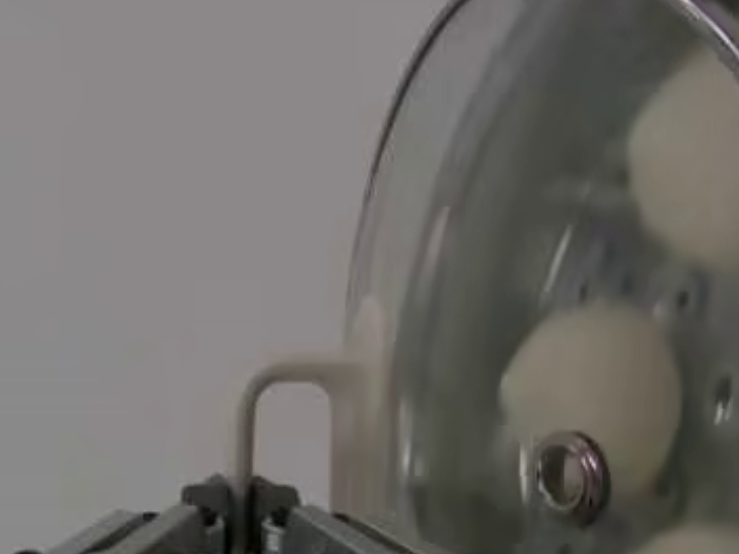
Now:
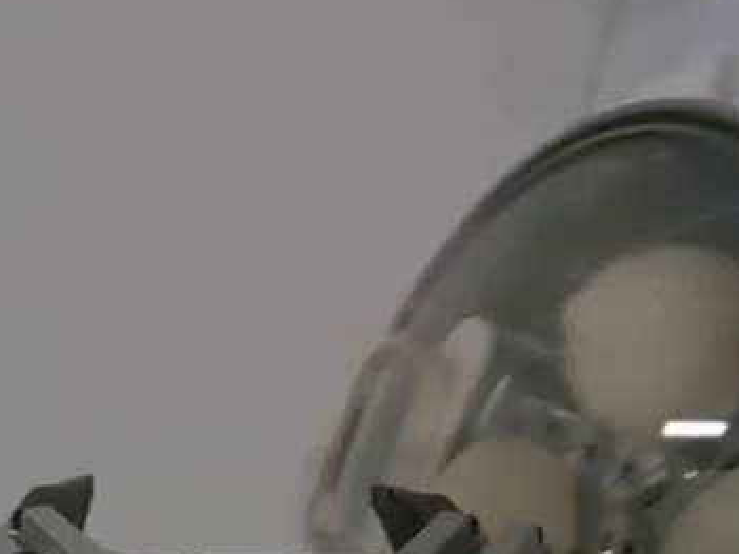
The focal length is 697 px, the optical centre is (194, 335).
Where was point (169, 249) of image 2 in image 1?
[170, 192]
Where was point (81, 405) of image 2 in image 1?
[114, 373]
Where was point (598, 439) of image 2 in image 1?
[690, 281]
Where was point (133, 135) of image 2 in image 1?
[106, 80]
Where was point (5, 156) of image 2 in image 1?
out of view
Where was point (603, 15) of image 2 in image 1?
out of view
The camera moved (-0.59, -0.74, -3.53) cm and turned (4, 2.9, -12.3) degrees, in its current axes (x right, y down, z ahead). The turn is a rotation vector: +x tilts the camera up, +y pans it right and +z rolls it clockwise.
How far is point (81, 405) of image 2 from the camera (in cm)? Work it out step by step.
Match in image 1: (114, 373)
Lens distortion: small
Without the rotation = (114, 373) rotated by (-4, -2.9, 12.3) degrees = (66, 400)
Shift in x = 66 - 81 = -15 px
Pixels from centre = 66 - 194 = -128 px
Depth = (focal length × move right - pixels from centre × move ahead) / shift = (697 × (-0.59) - (-128) × (-3.53)) / (-15) = (-411.23 - 451.84) / (-15) = -863.07 / (-15) = 57.5 cm
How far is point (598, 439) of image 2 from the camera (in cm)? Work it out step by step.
Match in image 1: (690, 281)
Lens distortion: small
Without the rotation = (690, 281) rotated by (-4, -2.9, 12.3) degrees = (635, 430)
Shift in x = 635 - 598 = 37 px
Pixels from centre = 635 - 194 = 441 px
Depth = (focal length × move right - pixels from centre × move ahead) / shift = (697 × (-0.59) - 441 × (-3.53)) / 37 = (-411.23 - (-1556.73)) / 37 = 1145.5 / 37 = 31.0 cm
